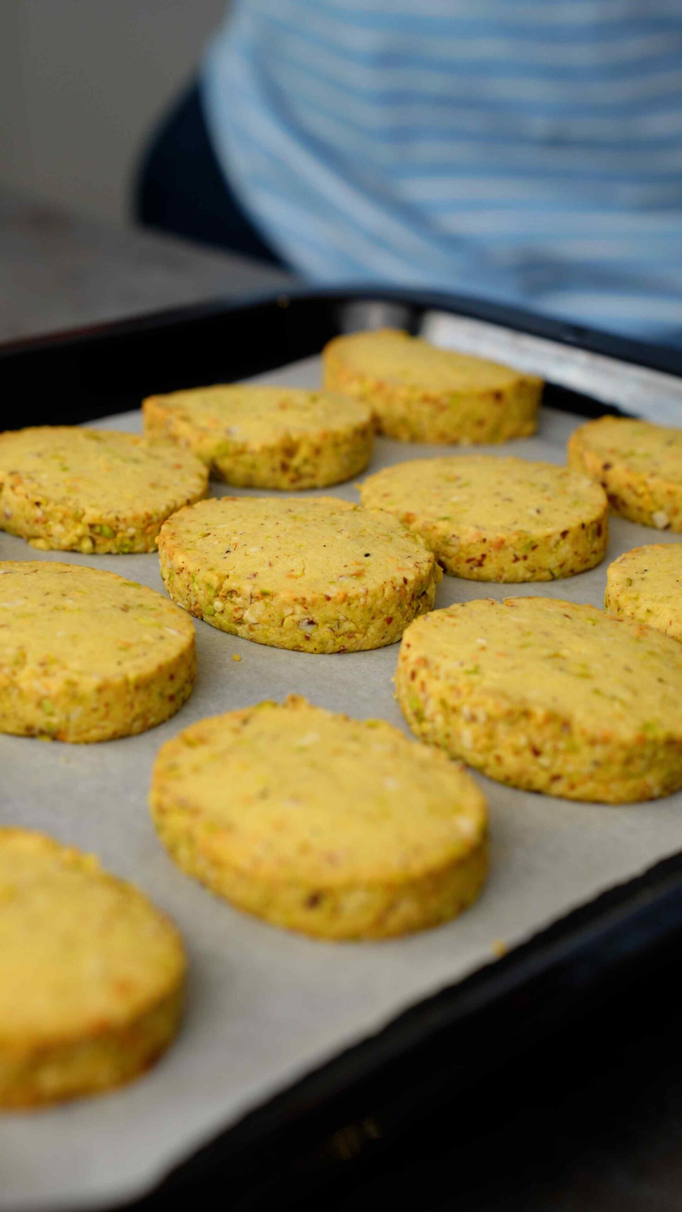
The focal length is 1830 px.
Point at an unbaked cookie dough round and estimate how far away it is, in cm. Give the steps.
Pixel: (320, 819)
Opposite edges: (153, 776), (486, 863)
Size in pixels = √((486 − 153)² + (863 − 776)²) = 344 px
Real size ≈ 5.9 cm
Distance = focal length × real size ÷ size in pixels = 1830 × 5.9 ÷ 344 = 31.4 cm
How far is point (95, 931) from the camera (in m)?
0.295
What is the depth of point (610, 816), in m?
0.334
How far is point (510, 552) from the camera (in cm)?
39.2
